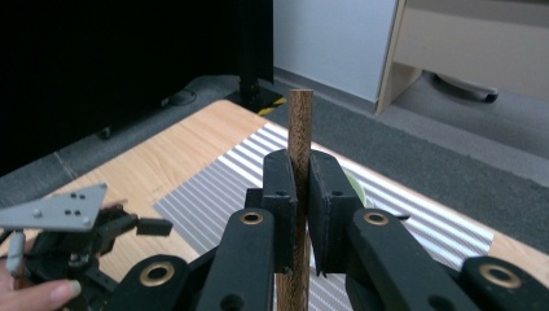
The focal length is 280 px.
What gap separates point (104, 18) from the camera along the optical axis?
1260mm

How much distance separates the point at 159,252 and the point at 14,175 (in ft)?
4.898

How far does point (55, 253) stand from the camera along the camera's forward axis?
247mm

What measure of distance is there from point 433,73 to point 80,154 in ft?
7.388

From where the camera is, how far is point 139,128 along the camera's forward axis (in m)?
1.637

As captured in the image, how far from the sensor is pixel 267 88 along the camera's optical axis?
1923 mm

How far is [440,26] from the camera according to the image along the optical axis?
1.207m

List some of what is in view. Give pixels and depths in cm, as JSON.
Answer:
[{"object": "wooden chopstick", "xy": [298, 138], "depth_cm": 9.8}]

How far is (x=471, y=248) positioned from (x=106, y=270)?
0.519 metres

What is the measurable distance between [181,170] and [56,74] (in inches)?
43.51

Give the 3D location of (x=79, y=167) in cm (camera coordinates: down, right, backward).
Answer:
(6.4, -98.5, -141.7)

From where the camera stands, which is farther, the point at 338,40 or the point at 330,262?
the point at 338,40

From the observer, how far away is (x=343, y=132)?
1.528m

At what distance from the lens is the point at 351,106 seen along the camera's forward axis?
1.715m

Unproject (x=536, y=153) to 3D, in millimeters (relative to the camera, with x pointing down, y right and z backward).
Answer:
(-8, 1237, -1315)

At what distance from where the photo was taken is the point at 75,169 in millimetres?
1408

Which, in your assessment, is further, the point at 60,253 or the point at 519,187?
the point at 519,187

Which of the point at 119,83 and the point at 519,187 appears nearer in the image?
the point at 519,187
